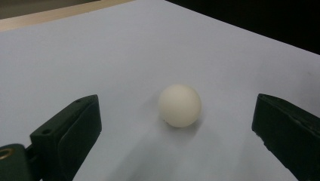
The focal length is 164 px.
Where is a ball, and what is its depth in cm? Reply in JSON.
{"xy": [180, 105], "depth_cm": 13.6}
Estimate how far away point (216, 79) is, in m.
0.220
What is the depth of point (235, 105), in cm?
19.0
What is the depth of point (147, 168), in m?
0.130
